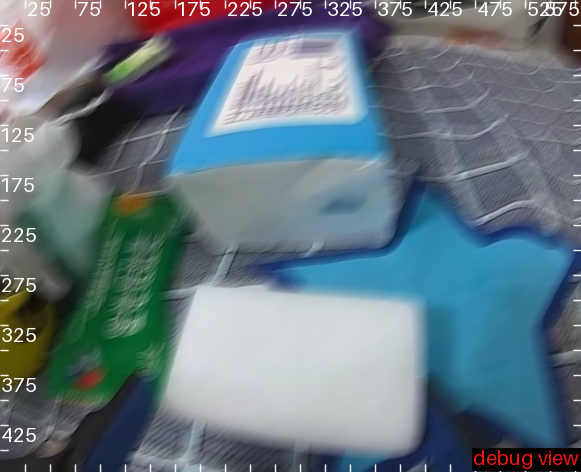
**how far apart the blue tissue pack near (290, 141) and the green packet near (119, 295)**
4.1 inches

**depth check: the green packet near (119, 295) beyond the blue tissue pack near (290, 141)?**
Yes

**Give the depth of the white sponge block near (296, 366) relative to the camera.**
3.7 inches

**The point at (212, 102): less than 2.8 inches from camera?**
No

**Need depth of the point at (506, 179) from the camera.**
6.4 inches

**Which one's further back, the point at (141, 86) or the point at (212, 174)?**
The point at (141, 86)

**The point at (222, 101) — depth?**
6.1 inches

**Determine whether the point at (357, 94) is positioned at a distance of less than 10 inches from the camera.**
Yes

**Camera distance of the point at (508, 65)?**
11.2 inches

